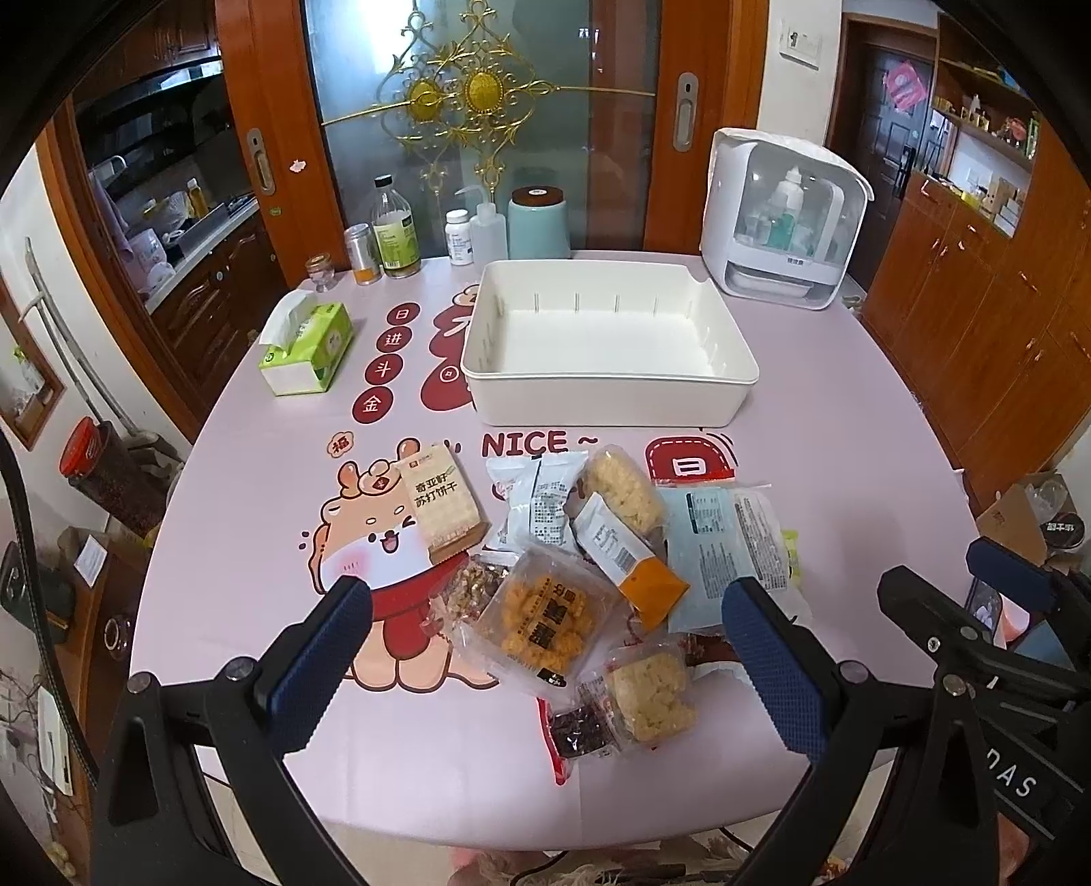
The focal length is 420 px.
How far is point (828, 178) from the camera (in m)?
0.445
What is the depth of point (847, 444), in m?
0.452
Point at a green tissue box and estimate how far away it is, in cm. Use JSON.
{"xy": [305, 367], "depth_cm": 48.0}
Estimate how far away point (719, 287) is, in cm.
66.1
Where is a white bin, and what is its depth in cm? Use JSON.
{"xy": [566, 343], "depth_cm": 56.1}
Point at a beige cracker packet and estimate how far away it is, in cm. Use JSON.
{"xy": [444, 509], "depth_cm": 39.6}
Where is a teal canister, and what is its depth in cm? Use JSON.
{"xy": [536, 213], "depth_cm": 59.7}
